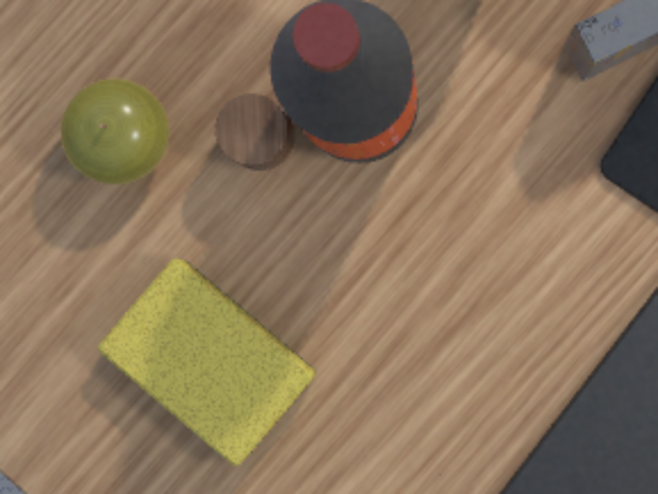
[request] Is the cylinder at column 253, row 133 more distant from the camera than 80 cm?
1: Yes
2: No
[reply] 1
[request] What's the depth of pixel column 149, row 481 in this frame?
1: 383 cm
2: 200 cm
3: 104 cm
[reply] 3
[request] How distant is pixel column 650, row 353 from pixel column 652, row 146?
1: 13 cm
2: 9 cm
3: 7 cm
4: 5 cm
[reply] 1
[request] depth from camera for pixel column 73, row 158
1: 161 cm
2: 100 cm
[reply] 2
[request] From this vantage point, how far off is pixel column 158, row 474?
1: 191 cm
2: 104 cm
3: 349 cm
[reply] 2
[request] distance camera pixel column 652, row 146
1: 219 cm
2: 102 cm
3: 149 cm
[reply] 2
[request] Pixel column 158, row 474 and the cylinder at column 253, row 133: distance?
1: 23 cm
2: 5 cm
3: 11 cm
[reply] 1
